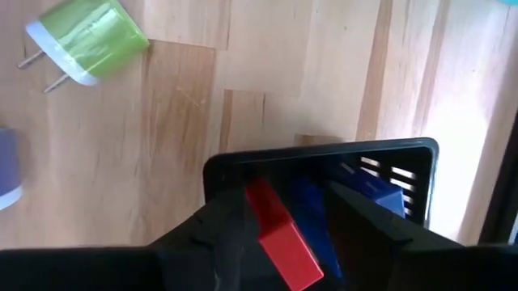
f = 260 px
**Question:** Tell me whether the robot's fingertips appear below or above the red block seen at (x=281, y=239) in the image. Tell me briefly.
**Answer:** The robot's fingertips appear above the red block seen at (x=281, y=239) in the image.

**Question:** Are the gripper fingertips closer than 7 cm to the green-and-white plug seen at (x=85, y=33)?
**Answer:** No

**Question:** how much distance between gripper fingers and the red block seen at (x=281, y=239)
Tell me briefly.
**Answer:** 2 cm away.

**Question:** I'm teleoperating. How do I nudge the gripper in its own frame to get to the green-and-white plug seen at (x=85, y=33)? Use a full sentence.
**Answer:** Move 8 cm to the left, 6 cm up and 2 cm forward.

